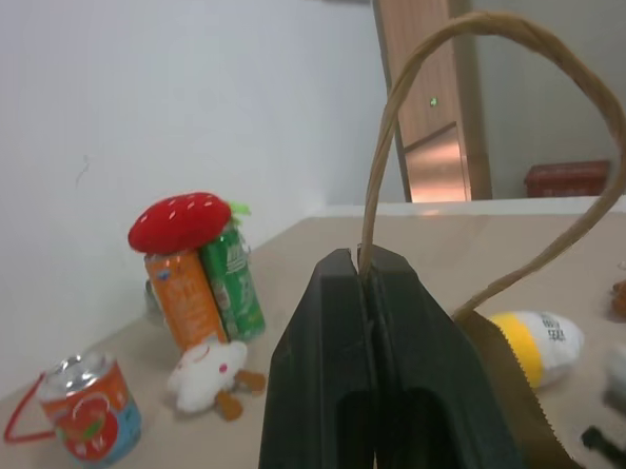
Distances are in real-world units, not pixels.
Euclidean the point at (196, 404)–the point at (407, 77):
0.386 m.
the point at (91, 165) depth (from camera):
0.603 m.
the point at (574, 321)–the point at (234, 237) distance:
0.367 m.
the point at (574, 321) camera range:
0.388 m.
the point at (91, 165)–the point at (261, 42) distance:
0.443 m.
